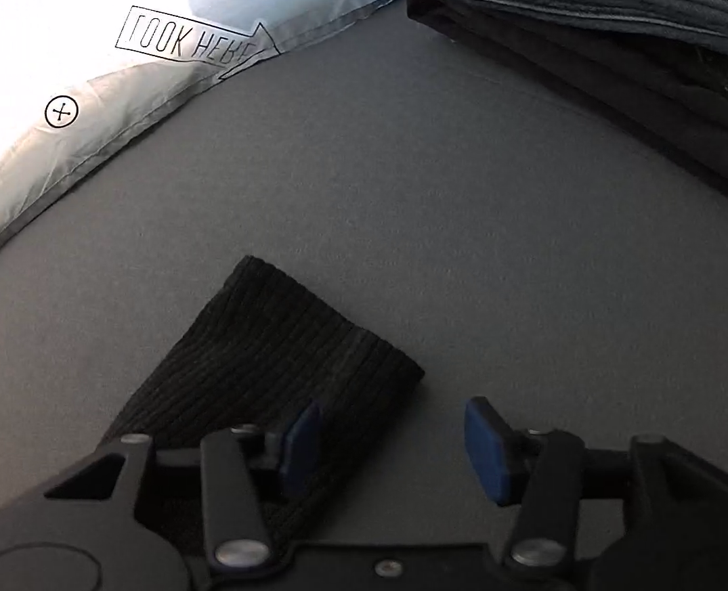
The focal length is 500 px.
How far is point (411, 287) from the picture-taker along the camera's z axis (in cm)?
20.1

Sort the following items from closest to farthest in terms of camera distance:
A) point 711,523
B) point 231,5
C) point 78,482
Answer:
point 711,523, point 78,482, point 231,5

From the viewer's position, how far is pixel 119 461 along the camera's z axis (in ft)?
0.268

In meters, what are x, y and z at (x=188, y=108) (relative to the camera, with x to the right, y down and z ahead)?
(-0.135, -0.141, 0.350)

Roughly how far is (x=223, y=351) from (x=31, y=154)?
0.297 meters

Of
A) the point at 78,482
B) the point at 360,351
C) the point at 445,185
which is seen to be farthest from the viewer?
the point at 445,185

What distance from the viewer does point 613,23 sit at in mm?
191

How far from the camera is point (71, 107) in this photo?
1.088ft

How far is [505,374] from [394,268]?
6.7cm

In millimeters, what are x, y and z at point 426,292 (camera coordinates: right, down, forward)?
(25, -1, 198)

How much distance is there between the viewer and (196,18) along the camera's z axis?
0.340 meters

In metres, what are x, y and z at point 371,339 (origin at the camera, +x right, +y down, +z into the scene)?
(0.002, 0.014, 0.162)

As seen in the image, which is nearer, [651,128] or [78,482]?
[78,482]

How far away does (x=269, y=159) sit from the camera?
27.9 cm

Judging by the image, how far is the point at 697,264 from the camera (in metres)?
0.169

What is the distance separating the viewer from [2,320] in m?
0.274

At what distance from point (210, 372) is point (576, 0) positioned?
23.3 centimetres

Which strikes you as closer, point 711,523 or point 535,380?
point 711,523

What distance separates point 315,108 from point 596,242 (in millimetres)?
191

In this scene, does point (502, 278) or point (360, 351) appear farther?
point (502, 278)

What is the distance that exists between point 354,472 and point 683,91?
0.207 m

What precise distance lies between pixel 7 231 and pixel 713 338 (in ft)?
1.484

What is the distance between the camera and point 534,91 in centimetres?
25.6
